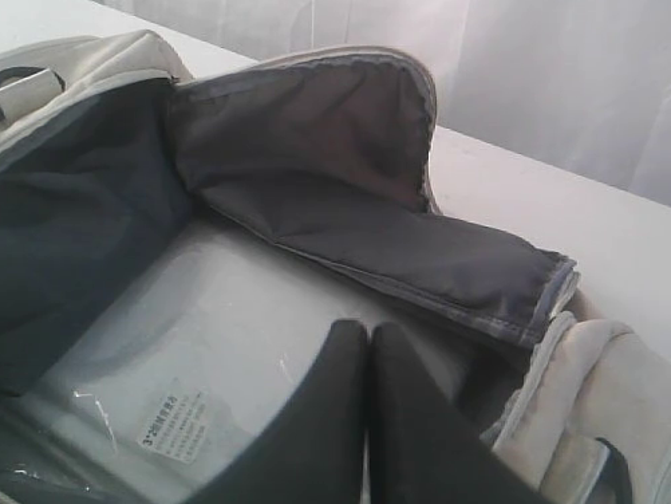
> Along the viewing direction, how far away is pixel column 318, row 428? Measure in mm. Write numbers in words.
eighty-three millimetres
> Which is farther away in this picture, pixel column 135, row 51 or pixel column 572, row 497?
pixel column 135, row 51
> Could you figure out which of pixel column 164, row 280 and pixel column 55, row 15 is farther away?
pixel column 55, row 15
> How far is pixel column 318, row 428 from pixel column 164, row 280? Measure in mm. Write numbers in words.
three hundred sixty millimetres
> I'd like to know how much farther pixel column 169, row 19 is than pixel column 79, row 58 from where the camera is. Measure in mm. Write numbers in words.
five hundred fifty-six millimetres
